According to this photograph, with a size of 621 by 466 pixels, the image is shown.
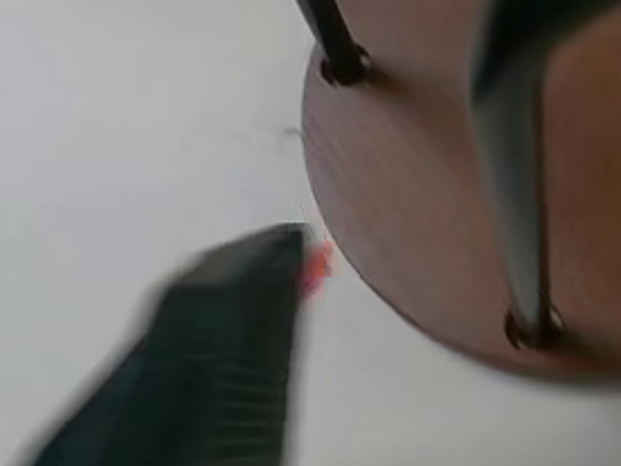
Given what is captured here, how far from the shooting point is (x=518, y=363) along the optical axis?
0.155m

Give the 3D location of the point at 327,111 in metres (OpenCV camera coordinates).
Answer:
(0.004, -0.024, 0.179)

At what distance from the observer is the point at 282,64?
0.187 metres

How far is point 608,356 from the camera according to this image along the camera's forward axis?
5.88 inches

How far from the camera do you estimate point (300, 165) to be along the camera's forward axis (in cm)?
18.0

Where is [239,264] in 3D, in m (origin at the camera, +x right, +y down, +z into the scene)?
(-0.006, 0.003, 0.088)

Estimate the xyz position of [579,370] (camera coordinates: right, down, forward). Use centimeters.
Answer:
(4.6, 2.4, 15.0)

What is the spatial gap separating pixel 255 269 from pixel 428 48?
0.102 m

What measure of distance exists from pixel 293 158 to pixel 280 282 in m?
0.094

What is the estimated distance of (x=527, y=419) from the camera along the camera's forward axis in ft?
0.503

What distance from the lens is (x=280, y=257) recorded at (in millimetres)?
91

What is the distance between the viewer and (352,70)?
17.5 cm

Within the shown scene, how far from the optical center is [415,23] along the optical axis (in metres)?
0.178

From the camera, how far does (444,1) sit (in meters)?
0.178
